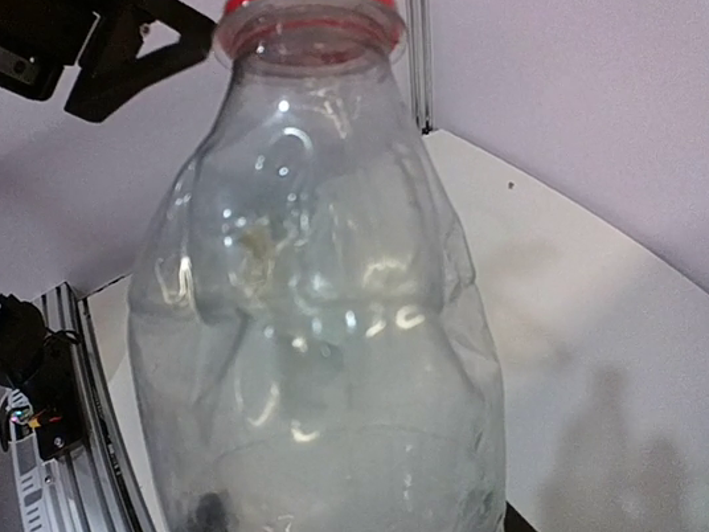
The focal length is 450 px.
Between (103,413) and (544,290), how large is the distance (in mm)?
551

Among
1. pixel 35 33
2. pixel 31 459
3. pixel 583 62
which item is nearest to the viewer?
pixel 35 33

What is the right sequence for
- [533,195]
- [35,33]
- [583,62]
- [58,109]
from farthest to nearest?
[533,195] > [583,62] > [58,109] > [35,33]

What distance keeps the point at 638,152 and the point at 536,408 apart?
37.2cm

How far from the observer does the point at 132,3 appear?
150mm

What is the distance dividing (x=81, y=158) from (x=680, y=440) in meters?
0.818

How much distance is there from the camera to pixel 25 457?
410mm

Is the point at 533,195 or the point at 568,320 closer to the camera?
the point at 568,320

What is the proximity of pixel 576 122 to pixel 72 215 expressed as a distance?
759 mm

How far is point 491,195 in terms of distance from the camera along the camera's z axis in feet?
2.210

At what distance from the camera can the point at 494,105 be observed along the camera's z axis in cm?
71.1

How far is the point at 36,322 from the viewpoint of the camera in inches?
16.29

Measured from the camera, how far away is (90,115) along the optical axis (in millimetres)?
161

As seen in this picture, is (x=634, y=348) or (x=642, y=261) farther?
(x=642, y=261)

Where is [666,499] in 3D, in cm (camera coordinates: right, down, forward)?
(29.9, 21.8, 31.8)

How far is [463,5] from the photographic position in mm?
652

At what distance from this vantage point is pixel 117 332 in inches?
21.58

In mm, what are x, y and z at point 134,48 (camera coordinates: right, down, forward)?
(-93, -94, 161)

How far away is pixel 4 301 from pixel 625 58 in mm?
789

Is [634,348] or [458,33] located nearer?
[634,348]

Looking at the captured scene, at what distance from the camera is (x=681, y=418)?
0.373m

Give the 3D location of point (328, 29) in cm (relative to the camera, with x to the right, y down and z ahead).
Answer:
(-0.4, -4.0, 6.9)

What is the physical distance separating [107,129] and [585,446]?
699 millimetres
